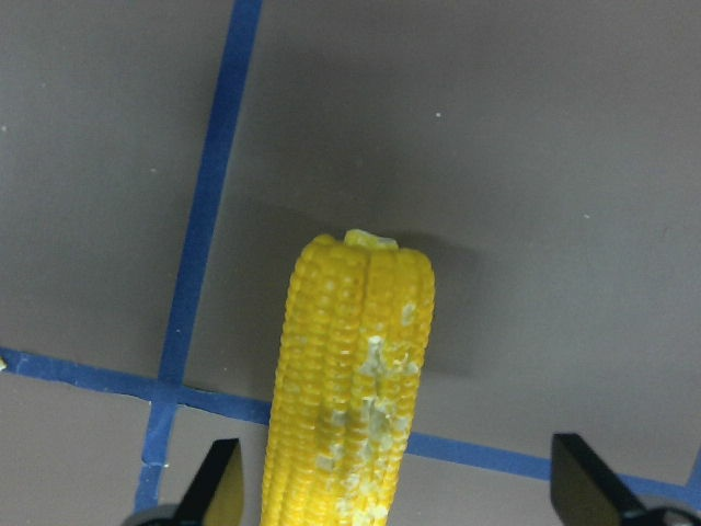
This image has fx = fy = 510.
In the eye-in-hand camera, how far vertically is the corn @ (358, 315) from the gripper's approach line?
41 millimetres up
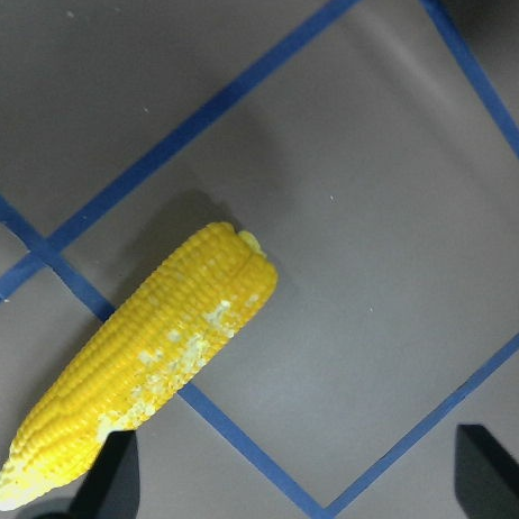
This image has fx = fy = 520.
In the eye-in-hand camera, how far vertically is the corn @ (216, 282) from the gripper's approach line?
34 millimetres up
